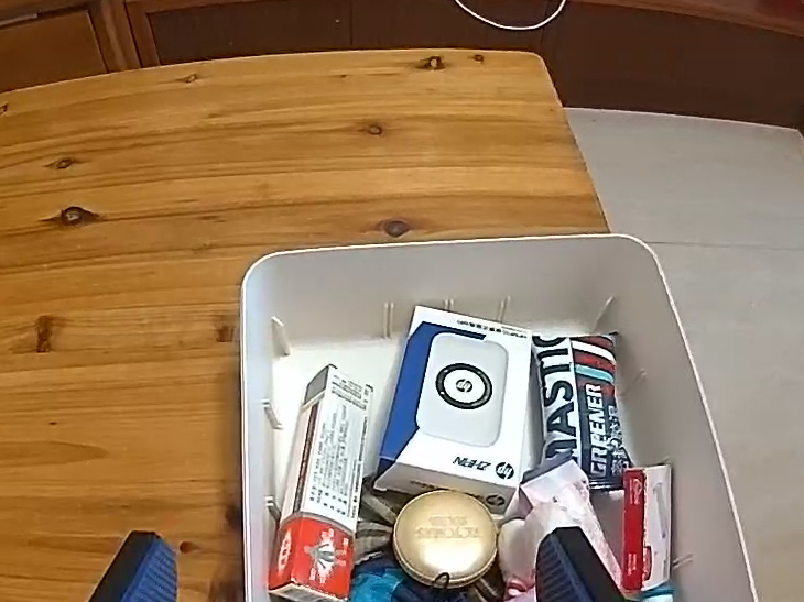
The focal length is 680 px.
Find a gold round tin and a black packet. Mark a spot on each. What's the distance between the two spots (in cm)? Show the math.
Gold round tin: at (446, 538), depth ≈ 32.6 cm
Black packet: at (582, 409), depth ≈ 37.3 cm
Offset in the image plane ≈ 10.3 cm
Depth offset = 37.3 − 32.6 = 4.7 cm
Distance = √(offset in the image plane² + depth offset²) = √(10.3² + 4.7²) = 11.3 cm
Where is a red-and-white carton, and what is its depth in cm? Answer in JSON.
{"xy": [323, 481], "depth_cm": 34.3}
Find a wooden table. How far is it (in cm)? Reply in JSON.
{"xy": [20, 360], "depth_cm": 43.8}
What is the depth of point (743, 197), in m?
1.378
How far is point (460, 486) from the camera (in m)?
0.345
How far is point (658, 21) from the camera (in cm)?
124.6
